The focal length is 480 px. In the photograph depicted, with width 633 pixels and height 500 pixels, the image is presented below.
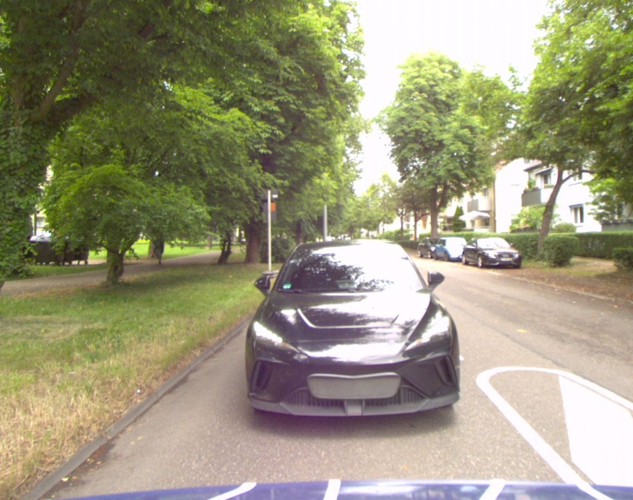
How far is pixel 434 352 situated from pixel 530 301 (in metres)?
8.55

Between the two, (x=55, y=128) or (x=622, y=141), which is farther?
(x=622, y=141)

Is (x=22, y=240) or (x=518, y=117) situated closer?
(x=22, y=240)

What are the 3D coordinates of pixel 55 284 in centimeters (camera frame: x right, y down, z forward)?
(-777, 103, 1489)

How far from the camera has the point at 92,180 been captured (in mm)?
10012

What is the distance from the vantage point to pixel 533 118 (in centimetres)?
1336

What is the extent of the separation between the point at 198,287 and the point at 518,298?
28.6 feet

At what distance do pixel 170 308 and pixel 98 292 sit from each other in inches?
169

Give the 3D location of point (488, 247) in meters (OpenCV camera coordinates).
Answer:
(8.67, -0.16, 23.84)

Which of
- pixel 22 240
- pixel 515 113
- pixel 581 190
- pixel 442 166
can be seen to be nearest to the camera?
pixel 22 240

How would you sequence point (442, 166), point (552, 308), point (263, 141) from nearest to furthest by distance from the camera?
point (552, 308), point (263, 141), point (442, 166)

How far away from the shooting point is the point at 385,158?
132 ft

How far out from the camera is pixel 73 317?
8758mm

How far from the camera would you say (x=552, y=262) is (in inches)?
800

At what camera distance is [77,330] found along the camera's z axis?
306 inches

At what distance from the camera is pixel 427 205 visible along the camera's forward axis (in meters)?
43.7

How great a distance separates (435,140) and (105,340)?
34.4 meters

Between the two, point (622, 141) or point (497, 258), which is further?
point (497, 258)

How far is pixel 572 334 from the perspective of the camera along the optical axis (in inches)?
303

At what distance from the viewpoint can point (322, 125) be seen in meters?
17.5

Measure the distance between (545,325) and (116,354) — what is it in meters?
6.93

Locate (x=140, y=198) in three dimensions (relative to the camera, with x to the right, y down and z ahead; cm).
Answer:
(-384, -115, 1084)

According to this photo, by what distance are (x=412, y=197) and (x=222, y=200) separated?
1383 inches
